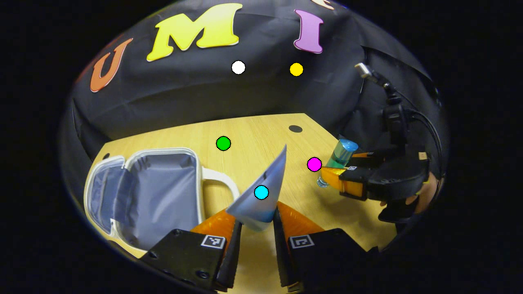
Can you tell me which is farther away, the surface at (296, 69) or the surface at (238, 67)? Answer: the surface at (296, 69)
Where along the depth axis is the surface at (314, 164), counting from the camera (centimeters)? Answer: 34.7 centimetres
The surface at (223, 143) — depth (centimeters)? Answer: 39.6 centimetres
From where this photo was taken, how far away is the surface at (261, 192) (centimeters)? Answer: 9.1 centimetres
